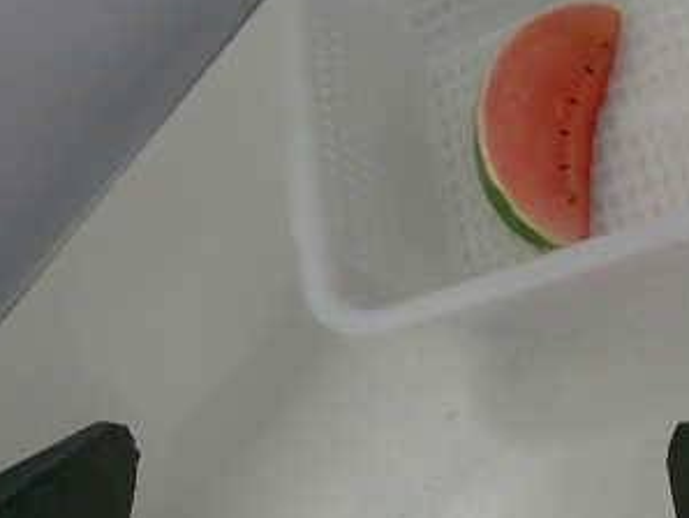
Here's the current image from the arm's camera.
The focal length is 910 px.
Identify the one closer to the camera: point (560,373) or point (236,102). point (560,373)
How much distance separates the camera from point (678,350)? No need to be exact. about 42 cm
Please compute the straight-line distance between point (542,246) and point (588,405). No need to be exact. about 9 cm
From the camera, how far is point (438,479)? No need to be exact. about 46 cm
Give the depth of point (588,405) relative to the camera. No need to be exact. about 43 cm
Where along the depth axis is point (542,246), counting from the camera? No need to be exact. about 46 cm
Work out how far point (354,491) is from the camera's viewpoint. No need to be exact. about 48 cm
